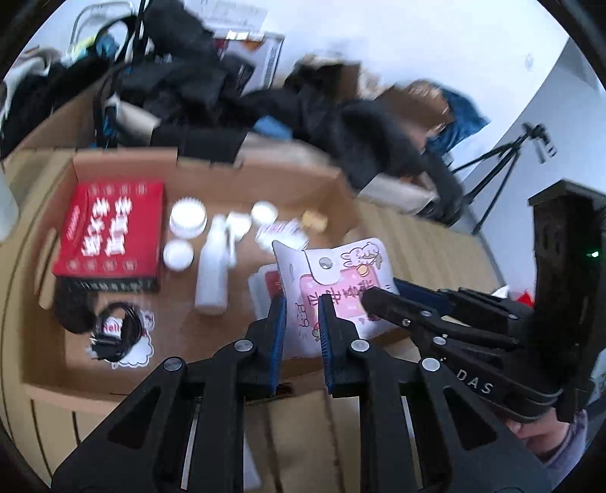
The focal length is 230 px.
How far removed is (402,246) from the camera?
368 millimetres

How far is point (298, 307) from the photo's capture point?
0.14 m

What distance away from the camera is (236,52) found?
48.3 cm

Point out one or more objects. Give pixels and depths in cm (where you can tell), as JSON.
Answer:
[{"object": "open cardboard box", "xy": [125, 162], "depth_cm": 16.6}, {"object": "white card wallet", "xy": [340, 273], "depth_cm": 15.3}, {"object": "coiled black cable", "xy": [117, 333]}, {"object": "white bottle", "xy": [212, 273], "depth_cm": 18.5}, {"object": "red carton", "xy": [110, 228], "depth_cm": 15.4}]

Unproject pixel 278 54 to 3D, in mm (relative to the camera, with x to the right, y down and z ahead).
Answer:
(-66, -545, 518)

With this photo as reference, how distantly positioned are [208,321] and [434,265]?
38.7 cm

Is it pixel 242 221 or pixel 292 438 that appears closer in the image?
pixel 292 438

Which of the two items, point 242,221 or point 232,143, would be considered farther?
point 232,143

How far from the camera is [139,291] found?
162 mm

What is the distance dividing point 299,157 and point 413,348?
1.088 ft

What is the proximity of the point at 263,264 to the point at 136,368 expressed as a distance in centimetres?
16.2

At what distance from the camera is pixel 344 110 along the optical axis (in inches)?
13.08

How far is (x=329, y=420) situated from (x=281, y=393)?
9.6 cm

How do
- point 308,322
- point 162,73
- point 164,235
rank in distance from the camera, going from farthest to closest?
1. point 162,73
2. point 164,235
3. point 308,322

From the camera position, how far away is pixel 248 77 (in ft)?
1.82

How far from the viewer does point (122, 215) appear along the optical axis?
165 millimetres

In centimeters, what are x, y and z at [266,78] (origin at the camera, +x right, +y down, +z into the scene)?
(-10.4, -49.1, 57.2)

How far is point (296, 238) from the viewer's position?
0.28 m
